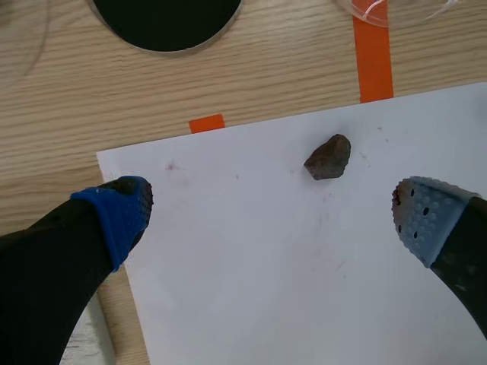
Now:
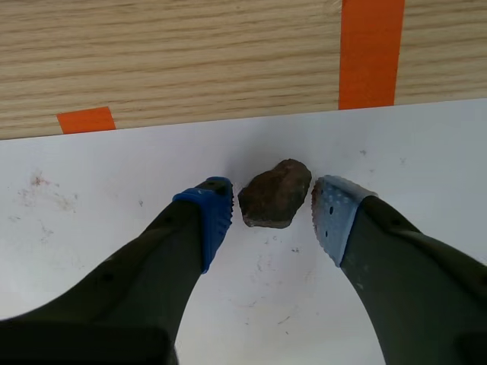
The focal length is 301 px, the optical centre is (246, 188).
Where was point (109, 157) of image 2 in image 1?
[219, 146]
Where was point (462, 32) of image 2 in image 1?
[424, 53]
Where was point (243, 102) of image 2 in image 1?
[303, 103]
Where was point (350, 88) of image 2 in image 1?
[366, 90]
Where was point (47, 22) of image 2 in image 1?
[189, 68]
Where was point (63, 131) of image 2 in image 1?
[191, 132]
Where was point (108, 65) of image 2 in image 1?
[222, 89]
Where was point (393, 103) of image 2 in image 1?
[393, 96]
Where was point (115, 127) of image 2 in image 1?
[224, 126]
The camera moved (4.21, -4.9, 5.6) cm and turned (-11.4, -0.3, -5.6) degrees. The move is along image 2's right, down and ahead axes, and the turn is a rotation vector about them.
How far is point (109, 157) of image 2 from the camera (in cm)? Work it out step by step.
Match in image 1: (219, 146)
Lens distortion: small
Corrected for the turn = (219, 146) rotated by (11.4, 0.3, 5.6) degrees = (227, 80)
Parallax in x = 227 − 109 = 118 px
Pixels from centre = 227 − 246 = -19 px
Depth = (focal length × move right − pixels from centre × move ahead) ÷ parallax = (301 × 4.21 − (-19) × 5.6) ÷ 118 = (1267.21 − (-106.4)) ÷ 118 = 1373.61 ÷ 118 = 11.6 cm
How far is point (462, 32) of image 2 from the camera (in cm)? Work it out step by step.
Match in image 1: (424, 53)
Lens distortion: small
Corrected for the turn = (424, 53) rotated by (11.4, 0.3, 5.6) degrees = (464, -6)
Parallax in y = -6 − 32 = -38 px
Pixels from centre = -6 − 188 = -194 px
Depth = (focal length × move down − pixels from centre × move ahead) ÷ parallax = (301 × (-4.9) − (-194) × 5.6) ÷ (-38) = (-1474.9 − (-1086.4)) ÷ (-38) = -388.5 ÷ (-38) = 10.2 cm
